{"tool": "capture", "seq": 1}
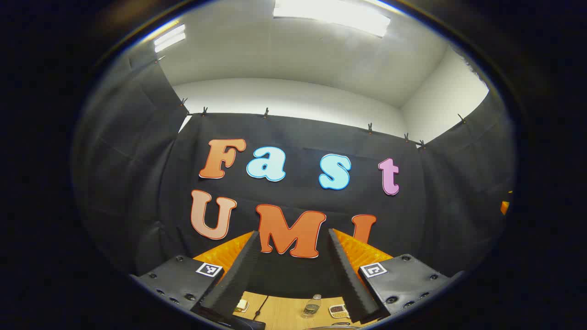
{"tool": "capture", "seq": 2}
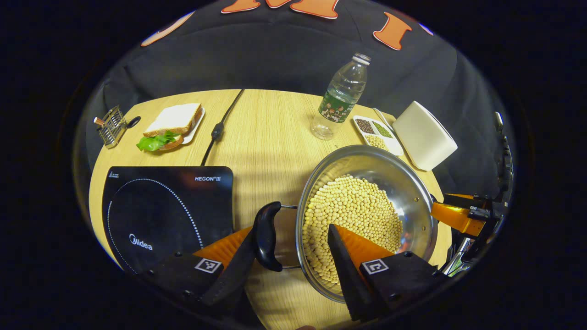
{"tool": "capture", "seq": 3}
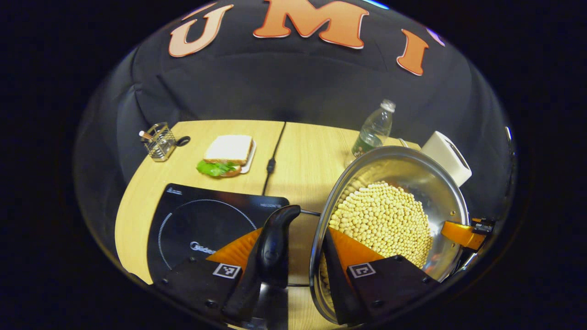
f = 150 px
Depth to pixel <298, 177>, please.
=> 304mm
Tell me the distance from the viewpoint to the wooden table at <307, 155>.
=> 355mm
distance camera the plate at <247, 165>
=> 303mm
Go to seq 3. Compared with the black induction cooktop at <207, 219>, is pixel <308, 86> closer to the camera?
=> nope
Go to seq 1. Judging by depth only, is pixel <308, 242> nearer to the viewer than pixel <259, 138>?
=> yep
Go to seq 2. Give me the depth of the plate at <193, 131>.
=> 207mm
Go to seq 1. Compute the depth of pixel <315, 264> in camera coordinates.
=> 624mm
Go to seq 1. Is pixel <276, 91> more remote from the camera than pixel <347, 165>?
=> yep
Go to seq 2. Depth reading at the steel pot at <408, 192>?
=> 189mm
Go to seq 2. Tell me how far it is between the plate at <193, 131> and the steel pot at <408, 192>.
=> 391mm
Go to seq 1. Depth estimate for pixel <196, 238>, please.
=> 622mm
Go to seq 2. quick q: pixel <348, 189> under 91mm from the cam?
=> nope
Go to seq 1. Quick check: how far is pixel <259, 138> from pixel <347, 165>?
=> 553mm
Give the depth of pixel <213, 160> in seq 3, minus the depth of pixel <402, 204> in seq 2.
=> 74mm
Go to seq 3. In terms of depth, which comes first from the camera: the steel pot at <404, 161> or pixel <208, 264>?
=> pixel <208, 264>
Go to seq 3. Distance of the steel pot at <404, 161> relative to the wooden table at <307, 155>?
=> 226mm
